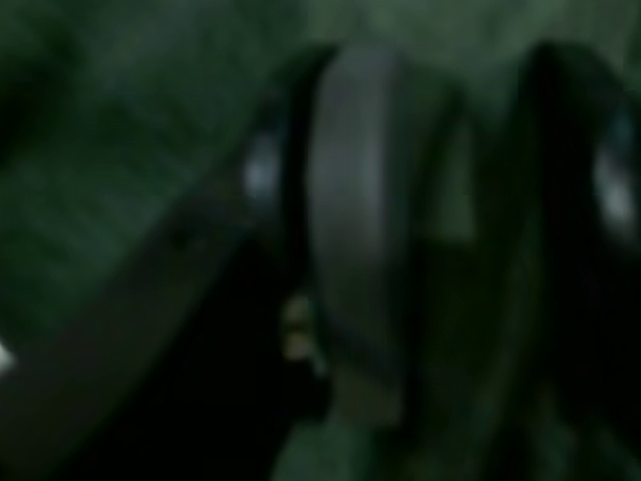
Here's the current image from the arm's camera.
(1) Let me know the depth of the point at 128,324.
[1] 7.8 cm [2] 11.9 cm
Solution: [1] 7.8 cm
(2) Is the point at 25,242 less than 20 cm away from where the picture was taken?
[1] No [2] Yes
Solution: [2] Yes
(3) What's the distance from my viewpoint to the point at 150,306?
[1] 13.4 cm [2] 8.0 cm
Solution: [2] 8.0 cm
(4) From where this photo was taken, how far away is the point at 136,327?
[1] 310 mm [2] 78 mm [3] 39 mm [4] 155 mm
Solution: [2] 78 mm
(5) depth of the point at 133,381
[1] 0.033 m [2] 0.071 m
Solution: [2] 0.071 m
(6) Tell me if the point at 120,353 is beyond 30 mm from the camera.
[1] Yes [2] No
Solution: [1] Yes
